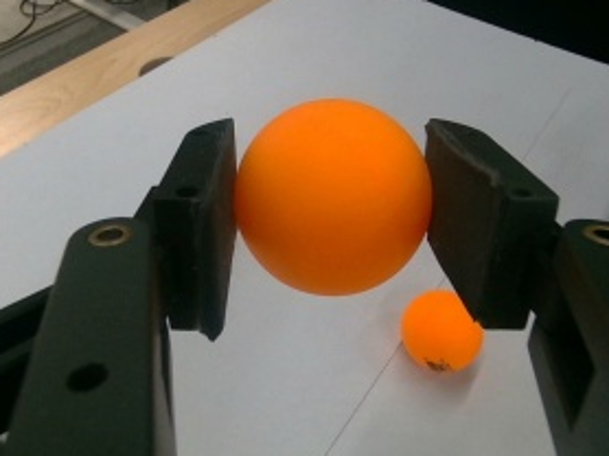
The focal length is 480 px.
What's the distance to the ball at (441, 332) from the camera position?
It's roughly 22.4 cm from the lens.
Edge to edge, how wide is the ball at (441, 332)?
Approximately 3.8 cm.
